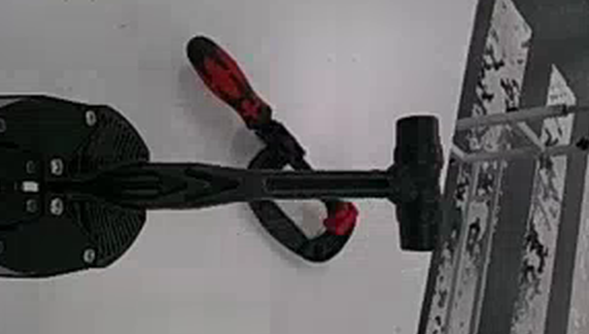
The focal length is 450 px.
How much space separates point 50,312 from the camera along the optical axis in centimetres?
25.2

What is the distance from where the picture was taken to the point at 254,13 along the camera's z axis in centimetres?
36.6

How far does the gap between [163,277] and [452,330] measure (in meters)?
1.852

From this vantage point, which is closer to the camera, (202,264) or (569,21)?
(202,264)

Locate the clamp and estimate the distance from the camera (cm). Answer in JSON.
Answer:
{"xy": [227, 79], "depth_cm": 30.3}

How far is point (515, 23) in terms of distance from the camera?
2.438m

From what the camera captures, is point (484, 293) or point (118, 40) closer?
point (118, 40)

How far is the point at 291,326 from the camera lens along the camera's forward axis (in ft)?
1.209

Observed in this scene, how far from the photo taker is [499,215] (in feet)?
7.250

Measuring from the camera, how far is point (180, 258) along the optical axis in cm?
30.8

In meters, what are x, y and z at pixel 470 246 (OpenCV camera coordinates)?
(0.787, 0.356, 2.003)

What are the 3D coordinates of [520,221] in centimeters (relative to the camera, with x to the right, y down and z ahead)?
(118.1, 28.8, 235.3)

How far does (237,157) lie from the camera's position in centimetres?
34.6

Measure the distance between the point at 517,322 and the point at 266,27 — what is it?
2415 millimetres

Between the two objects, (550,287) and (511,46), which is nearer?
(511,46)

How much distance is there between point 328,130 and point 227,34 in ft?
0.413

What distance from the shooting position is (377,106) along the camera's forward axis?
46.0 cm

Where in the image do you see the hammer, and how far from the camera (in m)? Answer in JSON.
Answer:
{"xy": [305, 182], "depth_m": 0.225}

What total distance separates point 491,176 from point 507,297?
62.2cm
